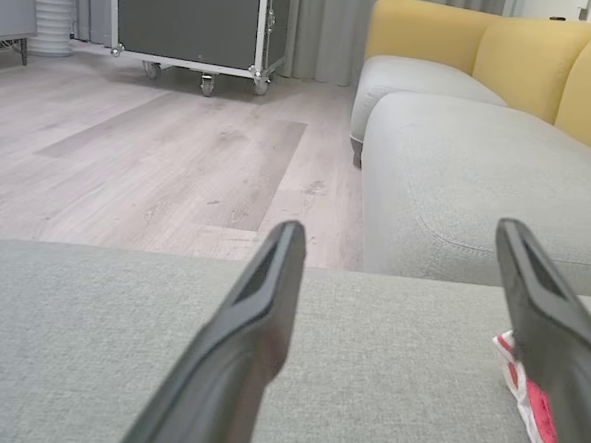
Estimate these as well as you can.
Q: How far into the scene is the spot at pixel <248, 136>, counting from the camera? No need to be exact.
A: 2034 millimeters
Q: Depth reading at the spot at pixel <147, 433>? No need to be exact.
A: 67 millimeters
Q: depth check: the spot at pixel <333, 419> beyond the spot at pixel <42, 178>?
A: No
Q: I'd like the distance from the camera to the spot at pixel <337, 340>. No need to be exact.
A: 311 millimeters
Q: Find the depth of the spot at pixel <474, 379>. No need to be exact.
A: 279 millimeters
